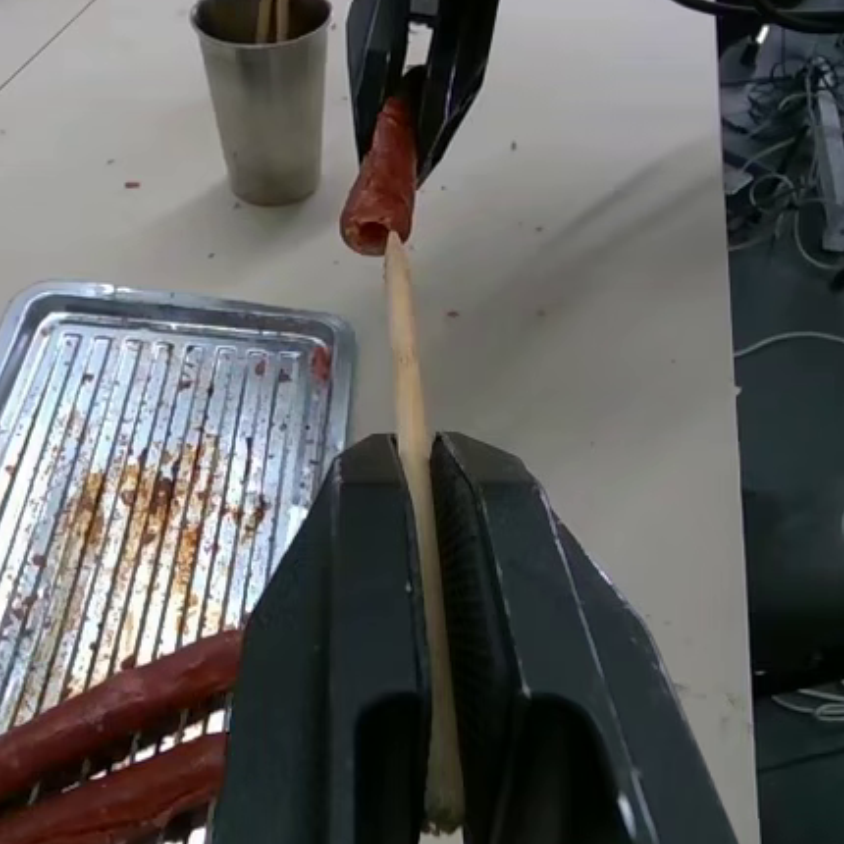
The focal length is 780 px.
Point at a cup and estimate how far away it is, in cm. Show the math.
Position in the image: (260, 87)
Opposite edges: (212, 105), (325, 78)
Apparent size = √((325 − 212)² + (105 − 78)²) = 116 px
Physical size ≈ 5.2 cm
Distance from the camera = focal length × physical size ÷ apparent size = 780 × 5.2 ÷ 116 = 35.0 cm
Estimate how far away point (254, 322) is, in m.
0.32
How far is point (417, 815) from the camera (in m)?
0.06
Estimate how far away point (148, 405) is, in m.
0.30
